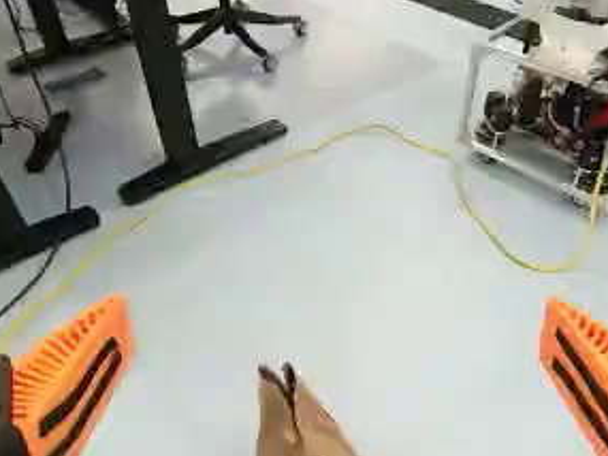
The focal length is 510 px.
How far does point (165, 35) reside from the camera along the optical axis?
122.0cm

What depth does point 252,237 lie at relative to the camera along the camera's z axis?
4.600 ft

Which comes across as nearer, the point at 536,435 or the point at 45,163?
the point at 536,435

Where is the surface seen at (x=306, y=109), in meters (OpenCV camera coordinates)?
(0.009, -0.443, 1.867)

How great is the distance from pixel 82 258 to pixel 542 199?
4.248ft

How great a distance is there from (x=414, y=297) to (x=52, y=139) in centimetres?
130.4

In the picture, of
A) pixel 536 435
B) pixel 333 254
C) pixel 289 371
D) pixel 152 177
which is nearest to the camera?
pixel 289 371

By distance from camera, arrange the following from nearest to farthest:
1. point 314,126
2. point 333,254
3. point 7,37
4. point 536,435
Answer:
1. point 536,435
2. point 333,254
3. point 314,126
4. point 7,37

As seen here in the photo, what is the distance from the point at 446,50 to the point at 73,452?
2.306 metres

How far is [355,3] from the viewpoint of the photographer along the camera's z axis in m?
2.613

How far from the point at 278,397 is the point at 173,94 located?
3.030ft

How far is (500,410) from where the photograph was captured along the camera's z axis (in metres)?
1.024

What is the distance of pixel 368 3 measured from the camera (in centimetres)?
260.7

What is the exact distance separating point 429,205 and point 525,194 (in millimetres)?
295

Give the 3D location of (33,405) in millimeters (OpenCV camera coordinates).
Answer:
(-67, 44, 132)

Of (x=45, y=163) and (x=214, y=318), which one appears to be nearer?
(x=214, y=318)

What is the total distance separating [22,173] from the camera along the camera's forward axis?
5.410 feet

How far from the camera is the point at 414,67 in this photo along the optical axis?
2.082m

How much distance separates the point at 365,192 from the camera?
1511 mm

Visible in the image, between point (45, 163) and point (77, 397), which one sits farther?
point (45, 163)

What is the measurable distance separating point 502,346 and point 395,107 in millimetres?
1028

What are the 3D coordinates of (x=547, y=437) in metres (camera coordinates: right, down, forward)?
(0.472, 0.406, 0.977)

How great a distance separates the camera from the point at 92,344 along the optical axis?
0.515ft
